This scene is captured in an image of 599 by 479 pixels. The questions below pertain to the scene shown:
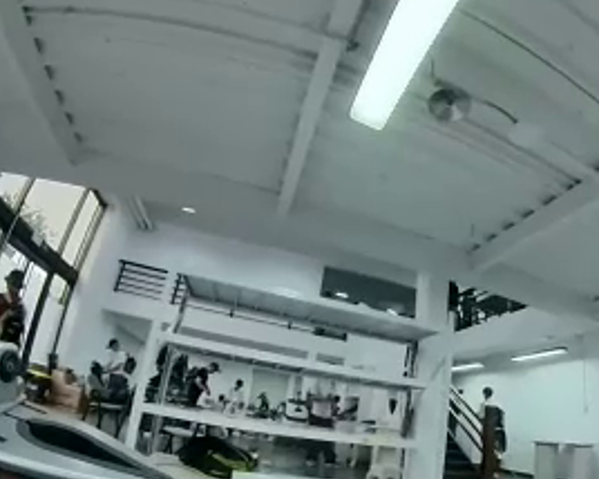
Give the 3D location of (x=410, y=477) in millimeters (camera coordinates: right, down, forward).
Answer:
(843, 1903, 2172)

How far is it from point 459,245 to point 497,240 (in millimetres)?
428

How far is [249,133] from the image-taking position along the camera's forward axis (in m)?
2.59

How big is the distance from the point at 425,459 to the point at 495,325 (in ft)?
11.20

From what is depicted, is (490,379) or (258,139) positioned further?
(490,379)

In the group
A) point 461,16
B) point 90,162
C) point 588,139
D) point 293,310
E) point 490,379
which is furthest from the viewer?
point 490,379

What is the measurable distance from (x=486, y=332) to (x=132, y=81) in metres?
5.54

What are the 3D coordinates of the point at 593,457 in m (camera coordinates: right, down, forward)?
(4.043, 2.879, 2.910)

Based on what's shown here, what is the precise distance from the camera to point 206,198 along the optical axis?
3115mm

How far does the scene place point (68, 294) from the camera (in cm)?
694.6

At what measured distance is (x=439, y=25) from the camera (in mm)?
1187

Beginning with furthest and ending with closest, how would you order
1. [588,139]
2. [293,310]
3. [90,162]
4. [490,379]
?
[490,379] > [90,162] > [293,310] > [588,139]

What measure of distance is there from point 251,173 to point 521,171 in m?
2.16

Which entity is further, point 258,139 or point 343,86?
point 258,139

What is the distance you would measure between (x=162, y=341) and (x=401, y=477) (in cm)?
216.3

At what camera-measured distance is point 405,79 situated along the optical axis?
1444mm

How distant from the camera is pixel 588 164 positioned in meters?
1.86

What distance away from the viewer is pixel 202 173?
315.6cm

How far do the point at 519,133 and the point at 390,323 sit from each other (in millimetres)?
1525

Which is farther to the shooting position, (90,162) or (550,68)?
(90,162)

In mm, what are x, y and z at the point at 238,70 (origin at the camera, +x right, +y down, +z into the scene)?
(-396, -1046, 2111)

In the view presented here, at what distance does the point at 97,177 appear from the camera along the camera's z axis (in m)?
3.07

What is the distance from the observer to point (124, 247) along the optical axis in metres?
8.32
